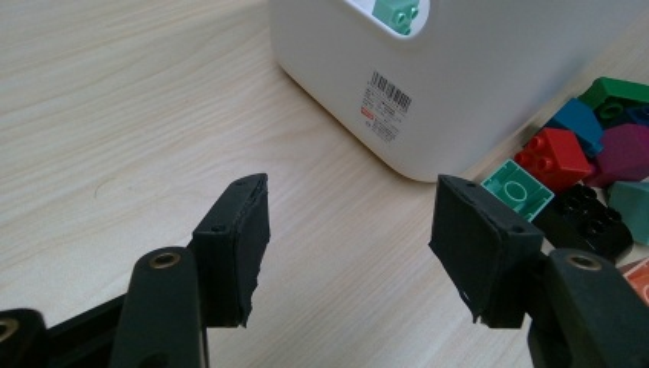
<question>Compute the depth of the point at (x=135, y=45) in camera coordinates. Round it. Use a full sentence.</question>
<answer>The distance between the lens and the point at (x=135, y=45) is 0.25 meters.</answer>
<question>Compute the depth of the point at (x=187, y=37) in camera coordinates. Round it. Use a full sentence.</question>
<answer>The distance between the lens and the point at (x=187, y=37) is 0.26 meters.</answer>
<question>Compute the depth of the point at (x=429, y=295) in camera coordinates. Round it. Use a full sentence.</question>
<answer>The distance between the lens and the point at (x=429, y=295) is 0.17 meters.</answer>
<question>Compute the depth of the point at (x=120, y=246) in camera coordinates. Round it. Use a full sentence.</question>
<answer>The distance between the lens and the point at (x=120, y=246) is 0.17 meters.</answer>
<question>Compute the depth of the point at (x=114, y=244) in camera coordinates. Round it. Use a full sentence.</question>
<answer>The distance between the lens and the point at (x=114, y=244) is 0.17 meters.</answer>
